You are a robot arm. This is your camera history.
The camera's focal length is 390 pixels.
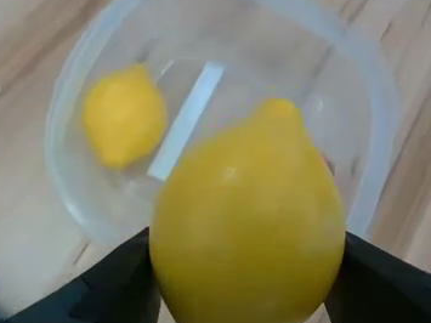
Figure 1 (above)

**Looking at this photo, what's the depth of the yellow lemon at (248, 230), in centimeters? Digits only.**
7.4

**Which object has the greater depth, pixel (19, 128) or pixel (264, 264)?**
pixel (19, 128)

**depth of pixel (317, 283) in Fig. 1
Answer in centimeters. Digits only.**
8.0

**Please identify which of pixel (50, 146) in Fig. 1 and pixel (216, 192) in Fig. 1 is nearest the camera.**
pixel (216, 192) in Fig. 1

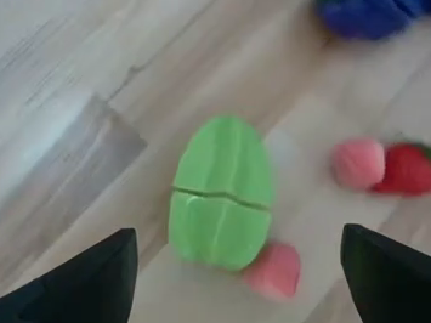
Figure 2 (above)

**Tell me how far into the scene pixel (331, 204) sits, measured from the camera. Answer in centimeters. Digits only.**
23.3

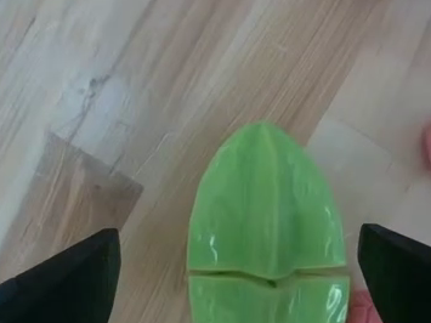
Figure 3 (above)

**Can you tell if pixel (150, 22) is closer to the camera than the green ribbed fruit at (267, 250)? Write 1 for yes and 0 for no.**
0

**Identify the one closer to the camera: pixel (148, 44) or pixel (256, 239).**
pixel (256, 239)

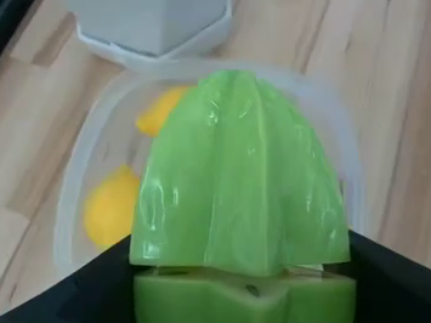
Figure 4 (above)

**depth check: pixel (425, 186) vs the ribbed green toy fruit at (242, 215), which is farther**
pixel (425, 186)

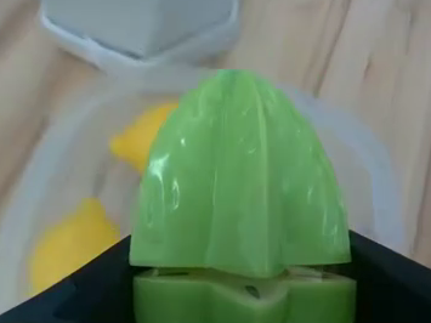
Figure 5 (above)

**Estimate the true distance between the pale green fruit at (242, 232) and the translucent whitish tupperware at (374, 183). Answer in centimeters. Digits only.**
13.1

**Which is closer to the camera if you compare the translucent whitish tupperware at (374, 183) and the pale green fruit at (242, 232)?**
pale green fruit

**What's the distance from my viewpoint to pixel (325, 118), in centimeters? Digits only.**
20.0

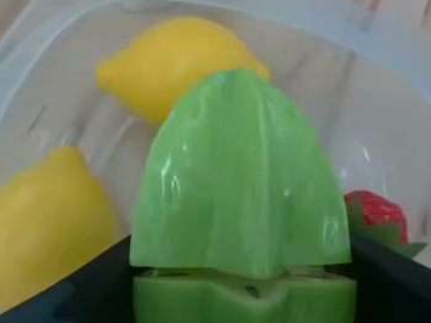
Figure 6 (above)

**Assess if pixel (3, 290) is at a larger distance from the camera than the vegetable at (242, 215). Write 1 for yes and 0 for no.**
1

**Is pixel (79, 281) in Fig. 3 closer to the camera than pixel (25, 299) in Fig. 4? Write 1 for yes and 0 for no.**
1

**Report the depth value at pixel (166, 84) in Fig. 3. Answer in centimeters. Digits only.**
14.6

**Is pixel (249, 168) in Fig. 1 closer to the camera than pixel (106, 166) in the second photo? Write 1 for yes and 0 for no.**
1

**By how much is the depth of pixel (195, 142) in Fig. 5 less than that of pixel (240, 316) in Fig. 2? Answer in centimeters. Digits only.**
13.1

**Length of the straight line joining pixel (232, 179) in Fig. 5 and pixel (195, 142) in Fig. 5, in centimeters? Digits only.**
1.1

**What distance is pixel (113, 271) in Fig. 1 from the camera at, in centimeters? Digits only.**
7.6

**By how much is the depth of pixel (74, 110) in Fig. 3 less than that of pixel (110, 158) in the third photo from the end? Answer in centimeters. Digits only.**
13.0

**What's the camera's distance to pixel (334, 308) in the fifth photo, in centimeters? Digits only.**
7.9

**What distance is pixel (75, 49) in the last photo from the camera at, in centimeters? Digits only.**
17.4

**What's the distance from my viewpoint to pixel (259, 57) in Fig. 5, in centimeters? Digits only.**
26.5

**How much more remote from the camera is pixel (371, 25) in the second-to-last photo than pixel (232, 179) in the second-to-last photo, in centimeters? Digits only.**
20.4

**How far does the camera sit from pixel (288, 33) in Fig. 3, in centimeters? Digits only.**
15.0

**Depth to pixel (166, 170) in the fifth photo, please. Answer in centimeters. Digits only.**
8.3

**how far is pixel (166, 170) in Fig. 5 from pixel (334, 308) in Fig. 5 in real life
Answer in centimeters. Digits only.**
4.4

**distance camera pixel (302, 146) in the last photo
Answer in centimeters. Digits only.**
8.5

